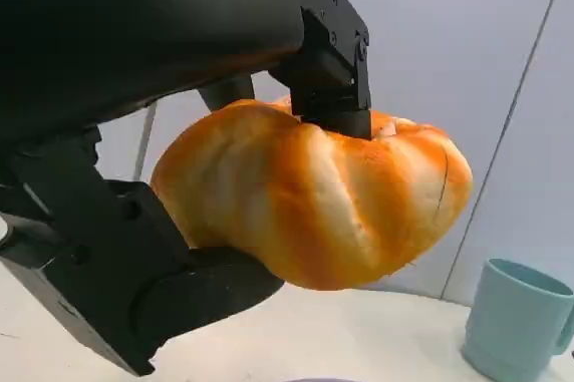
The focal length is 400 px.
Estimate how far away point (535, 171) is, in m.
0.476
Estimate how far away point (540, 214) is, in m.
0.489
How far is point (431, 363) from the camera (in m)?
0.370
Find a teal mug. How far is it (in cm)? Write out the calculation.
Position in the image: (515, 336)
Edges: (471, 311), (569, 344)
Size in the image = sqrt((569 - 471)^2 + (344 - 311)^2) = 103 px
Physical size ≈ 9.6 cm
Distance from the camera = focal length * physical size / size in the image = 400 * 9.6 / 103 = 37.3 cm
